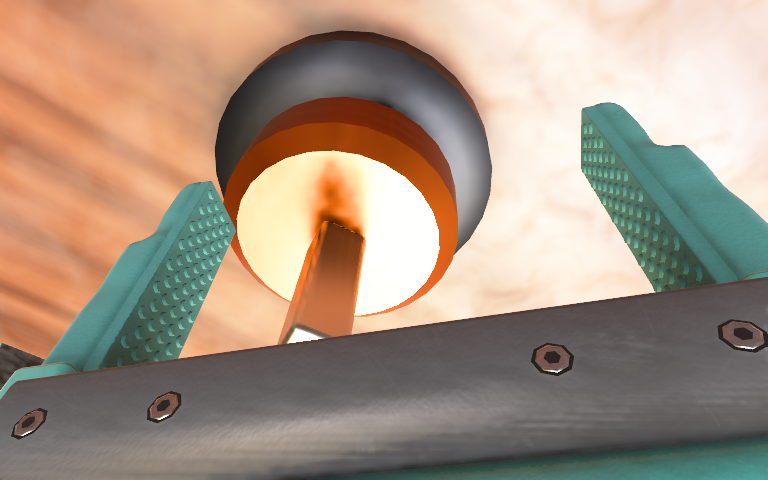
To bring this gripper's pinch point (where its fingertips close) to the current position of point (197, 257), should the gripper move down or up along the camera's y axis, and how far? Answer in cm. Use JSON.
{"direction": "down", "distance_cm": 2.5}

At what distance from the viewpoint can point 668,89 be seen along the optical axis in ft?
0.729

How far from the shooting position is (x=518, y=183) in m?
0.256

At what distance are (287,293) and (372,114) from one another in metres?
0.089

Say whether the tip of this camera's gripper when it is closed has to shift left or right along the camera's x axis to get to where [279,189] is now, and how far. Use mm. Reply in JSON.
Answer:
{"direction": "left", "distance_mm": 43}

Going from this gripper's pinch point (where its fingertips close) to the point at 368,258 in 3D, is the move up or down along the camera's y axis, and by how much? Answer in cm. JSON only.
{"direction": "down", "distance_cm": 2.8}

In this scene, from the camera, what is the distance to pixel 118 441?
63mm

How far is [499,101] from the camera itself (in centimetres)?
23.1

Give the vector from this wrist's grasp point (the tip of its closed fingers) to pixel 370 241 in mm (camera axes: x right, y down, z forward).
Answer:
(-8, 21, 52)

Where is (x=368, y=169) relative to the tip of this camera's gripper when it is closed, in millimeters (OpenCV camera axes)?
(-8, -6, 32)

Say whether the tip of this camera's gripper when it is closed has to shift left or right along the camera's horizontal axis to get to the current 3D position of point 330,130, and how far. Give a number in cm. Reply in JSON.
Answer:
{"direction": "left", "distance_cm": 2.2}

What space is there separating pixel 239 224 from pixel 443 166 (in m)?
0.087

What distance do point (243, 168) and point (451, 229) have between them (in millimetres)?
86

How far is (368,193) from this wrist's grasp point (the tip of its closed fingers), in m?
0.039

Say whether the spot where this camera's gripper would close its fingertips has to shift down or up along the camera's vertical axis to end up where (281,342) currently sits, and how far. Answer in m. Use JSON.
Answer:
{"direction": "down", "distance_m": 0.053}

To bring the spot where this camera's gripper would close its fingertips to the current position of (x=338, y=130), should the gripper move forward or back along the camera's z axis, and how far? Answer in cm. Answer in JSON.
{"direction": "forward", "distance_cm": 2.9}

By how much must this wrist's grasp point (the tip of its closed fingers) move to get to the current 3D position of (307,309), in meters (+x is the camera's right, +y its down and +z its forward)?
(-0.027, 0.042, 0.005)

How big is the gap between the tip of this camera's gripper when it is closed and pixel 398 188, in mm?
36

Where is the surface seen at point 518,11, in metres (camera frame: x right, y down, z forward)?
(0.056, -0.096, 0.208)

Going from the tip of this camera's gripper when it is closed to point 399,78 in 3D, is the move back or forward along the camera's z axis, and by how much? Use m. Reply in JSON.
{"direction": "forward", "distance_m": 0.055}
